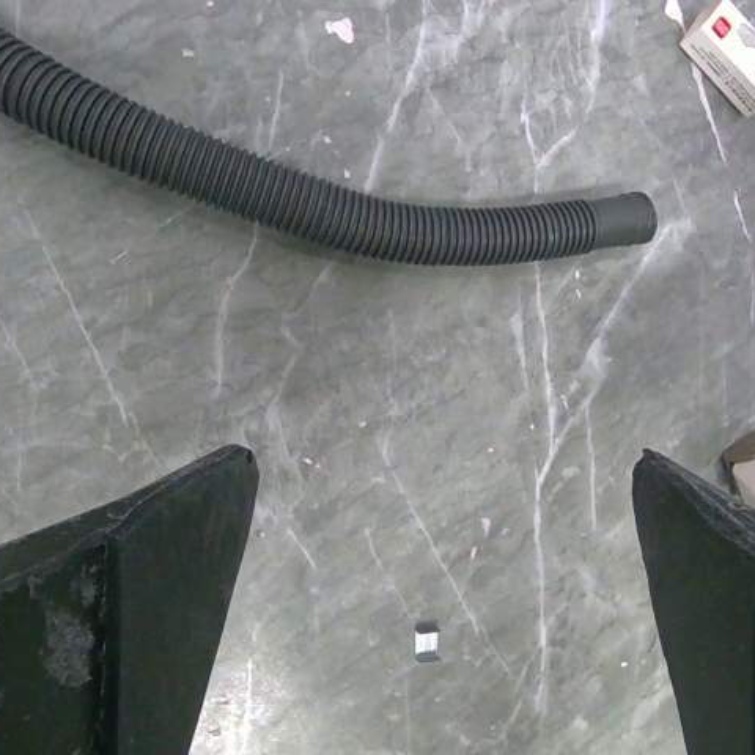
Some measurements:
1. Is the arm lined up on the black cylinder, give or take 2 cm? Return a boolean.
False
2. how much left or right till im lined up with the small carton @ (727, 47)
Right by 13.3 cm
